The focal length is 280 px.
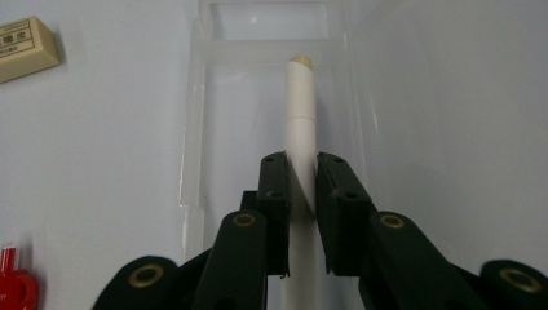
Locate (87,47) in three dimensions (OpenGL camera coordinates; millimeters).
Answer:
(-99, 58, -149)

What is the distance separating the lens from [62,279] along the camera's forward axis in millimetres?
118

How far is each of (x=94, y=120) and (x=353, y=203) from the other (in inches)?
5.14

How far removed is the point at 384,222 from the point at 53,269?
0.136 metres

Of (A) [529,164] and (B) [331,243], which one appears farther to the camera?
(A) [529,164]

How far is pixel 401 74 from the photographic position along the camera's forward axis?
0.475ft

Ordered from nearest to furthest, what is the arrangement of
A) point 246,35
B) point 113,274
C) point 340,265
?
1. point 340,265
2. point 113,274
3. point 246,35

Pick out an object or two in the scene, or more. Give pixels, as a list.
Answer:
- clear case (194, 149)

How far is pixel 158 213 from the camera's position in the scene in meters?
0.126

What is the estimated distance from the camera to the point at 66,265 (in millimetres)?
120

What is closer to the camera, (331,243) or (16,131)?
(331,243)

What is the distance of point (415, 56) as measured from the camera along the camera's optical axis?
5.81 inches

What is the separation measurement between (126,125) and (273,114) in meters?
0.072

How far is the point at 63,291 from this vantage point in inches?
4.61

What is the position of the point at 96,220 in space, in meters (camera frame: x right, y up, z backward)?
(-0.079, -0.029, -0.125)

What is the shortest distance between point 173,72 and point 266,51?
0.163 feet

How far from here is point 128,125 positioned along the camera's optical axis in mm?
137

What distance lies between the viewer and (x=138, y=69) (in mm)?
145
